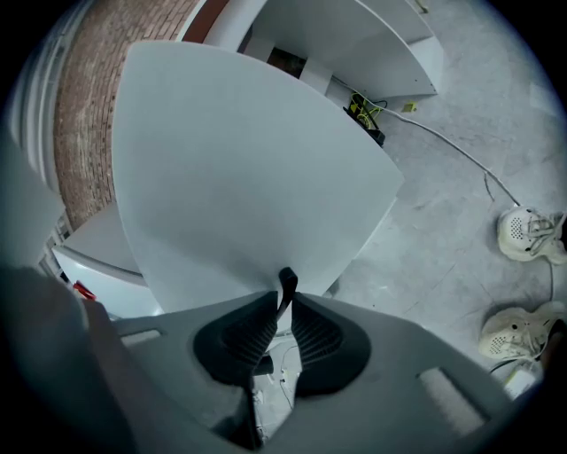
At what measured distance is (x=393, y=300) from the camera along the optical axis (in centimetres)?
37.0

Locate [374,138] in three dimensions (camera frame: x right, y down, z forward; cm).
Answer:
(40.1, -38.7, 46.0)

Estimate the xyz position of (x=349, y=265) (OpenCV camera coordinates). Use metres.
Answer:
(0.324, 0.187, 0.601)

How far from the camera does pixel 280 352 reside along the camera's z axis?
1.03 m

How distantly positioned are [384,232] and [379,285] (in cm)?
20.9

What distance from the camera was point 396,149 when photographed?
1.405ft

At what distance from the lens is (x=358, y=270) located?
54.9cm

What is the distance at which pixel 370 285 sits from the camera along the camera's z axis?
474 millimetres

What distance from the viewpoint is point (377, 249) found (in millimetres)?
480

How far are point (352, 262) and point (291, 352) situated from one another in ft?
3.13

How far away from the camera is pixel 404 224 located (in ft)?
1.29

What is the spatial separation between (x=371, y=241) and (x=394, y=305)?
0.27 meters

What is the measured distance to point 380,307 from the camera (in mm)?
408

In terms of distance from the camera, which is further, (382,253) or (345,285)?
(345,285)

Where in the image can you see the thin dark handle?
(287, 285)

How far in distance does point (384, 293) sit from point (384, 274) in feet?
0.24

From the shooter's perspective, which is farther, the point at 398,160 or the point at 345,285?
the point at 345,285
